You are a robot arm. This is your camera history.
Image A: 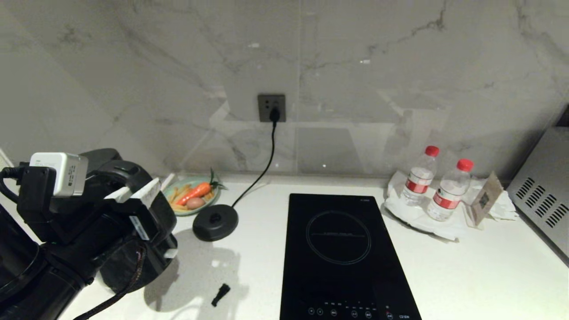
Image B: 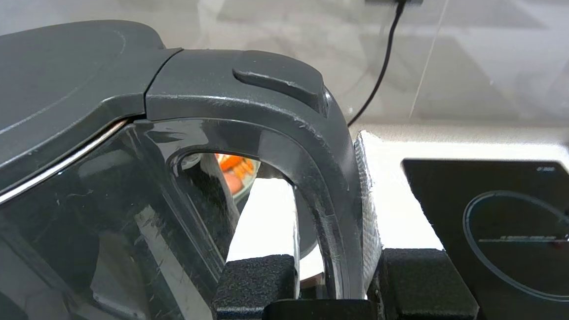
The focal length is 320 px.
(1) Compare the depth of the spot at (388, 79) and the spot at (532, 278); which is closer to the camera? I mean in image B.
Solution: The spot at (532, 278).
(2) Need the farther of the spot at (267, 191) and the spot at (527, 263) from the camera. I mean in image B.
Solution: The spot at (527, 263).
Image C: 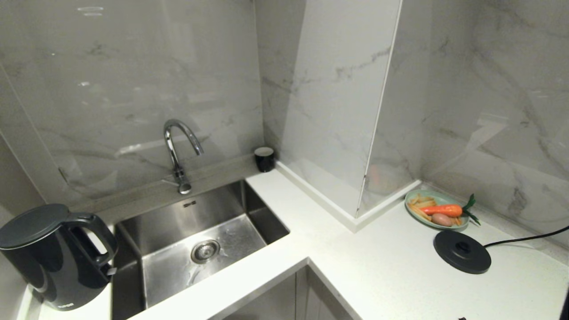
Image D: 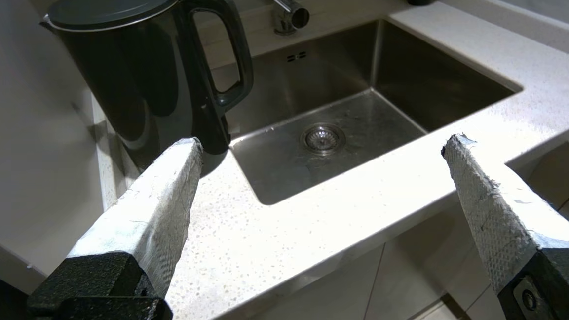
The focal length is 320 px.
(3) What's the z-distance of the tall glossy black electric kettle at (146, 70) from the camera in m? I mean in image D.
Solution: 0.340 meters.
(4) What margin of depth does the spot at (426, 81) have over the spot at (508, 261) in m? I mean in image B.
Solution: 0.115 meters.
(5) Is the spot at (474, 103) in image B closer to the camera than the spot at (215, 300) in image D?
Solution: No.
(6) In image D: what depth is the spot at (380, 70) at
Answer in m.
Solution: 0.884 meters.
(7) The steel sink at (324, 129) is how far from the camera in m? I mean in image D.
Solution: 0.843 meters.
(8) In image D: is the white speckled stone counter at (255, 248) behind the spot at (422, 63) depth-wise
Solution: No.
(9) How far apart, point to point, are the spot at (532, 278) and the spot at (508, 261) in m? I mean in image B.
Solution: 0.035 meters.
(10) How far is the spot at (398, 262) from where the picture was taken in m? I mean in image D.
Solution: 0.541 meters.
